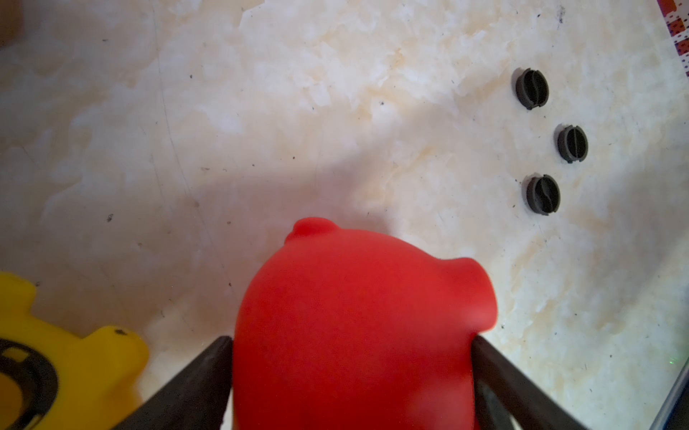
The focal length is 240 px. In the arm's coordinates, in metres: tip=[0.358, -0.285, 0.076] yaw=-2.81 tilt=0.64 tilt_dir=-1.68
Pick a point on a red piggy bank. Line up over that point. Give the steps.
Red piggy bank: pixel (362, 318)
Going straight down, the gripper lands at: (348, 349)
Gap right in the image ~ -0.002 m
Gap up in the image ~ 0.018 m
Image right, in the arm's axes = (cos(yaw), sin(yaw)) = (cos(-2.81), sin(-2.81)) = (-0.946, -0.326)
Image up, in the arm's axes = (-sin(yaw), cos(yaw)) = (0.326, -0.946)
Move = gap right * image right + gap up * image up = -0.002 * (-0.946, -0.326) + 0.018 * (0.326, -0.946) = (0.008, -0.016) m
New position = tip + move = (0.358, -0.285) + (0.008, -0.016) = (0.366, -0.301) m
Distance to move = sqrt(0.008**2 + (-0.016)**2) = 0.018 m
Lined up before moving (within 0.02 m)? 0.018 < 0.02, so yes
